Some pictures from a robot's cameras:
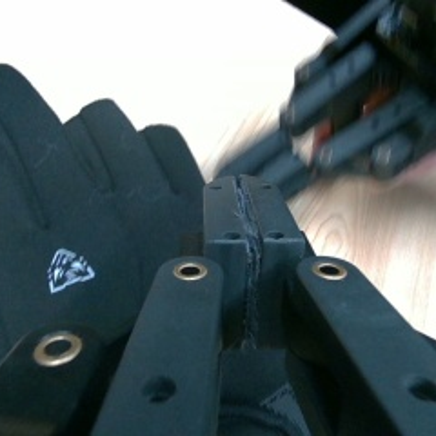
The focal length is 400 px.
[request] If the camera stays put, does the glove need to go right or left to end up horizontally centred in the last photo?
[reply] right
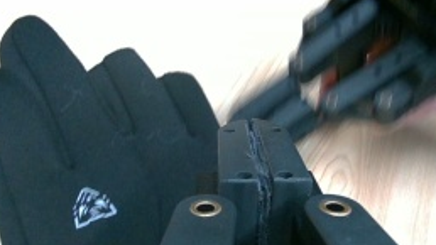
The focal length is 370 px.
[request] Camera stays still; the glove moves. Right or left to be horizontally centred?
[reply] right
